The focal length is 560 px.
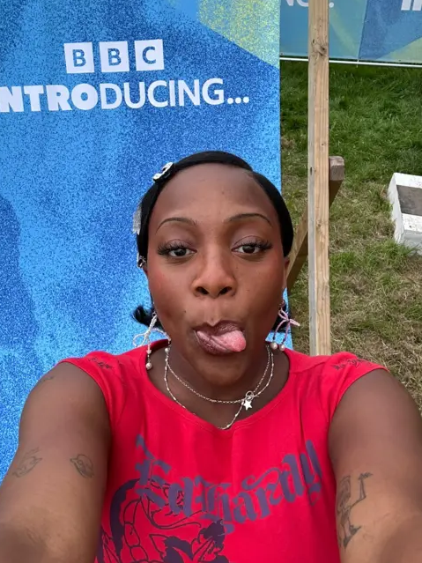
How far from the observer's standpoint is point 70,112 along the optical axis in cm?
220

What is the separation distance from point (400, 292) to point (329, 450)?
86.9 inches

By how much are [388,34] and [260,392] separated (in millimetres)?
5771

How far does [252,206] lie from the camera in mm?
967

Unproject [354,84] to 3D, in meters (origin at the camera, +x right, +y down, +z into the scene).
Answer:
(1.44, -1.98, 5.58)

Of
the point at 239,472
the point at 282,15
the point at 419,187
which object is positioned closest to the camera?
the point at 239,472

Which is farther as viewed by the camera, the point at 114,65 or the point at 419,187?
the point at 419,187

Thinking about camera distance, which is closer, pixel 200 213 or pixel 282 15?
pixel 200 213

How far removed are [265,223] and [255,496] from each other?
449mm

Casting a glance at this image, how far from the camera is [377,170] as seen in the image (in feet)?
13.5

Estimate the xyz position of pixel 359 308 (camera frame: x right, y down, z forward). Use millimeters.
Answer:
(755, 137, 2882)

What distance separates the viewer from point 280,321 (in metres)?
1.28

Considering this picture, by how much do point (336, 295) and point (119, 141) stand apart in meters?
1.42

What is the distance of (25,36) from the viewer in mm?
2101

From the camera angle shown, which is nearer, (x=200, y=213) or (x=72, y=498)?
(x=72, y=498)

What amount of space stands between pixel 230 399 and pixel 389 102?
4900 millimetres

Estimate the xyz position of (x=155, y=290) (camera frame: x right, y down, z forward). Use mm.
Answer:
(-95, 15, 959)

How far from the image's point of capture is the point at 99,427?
0.89 metres

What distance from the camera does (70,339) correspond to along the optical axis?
2190 millimetres

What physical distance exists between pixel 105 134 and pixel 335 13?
446cm

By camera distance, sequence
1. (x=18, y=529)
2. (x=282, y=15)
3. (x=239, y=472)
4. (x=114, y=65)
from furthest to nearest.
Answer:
(x=282, y=15) > (x=114, y=65) > (x=239, y=472) > (x=18, y=529)

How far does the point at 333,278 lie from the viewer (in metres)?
3.11

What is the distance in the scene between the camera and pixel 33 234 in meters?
2.28
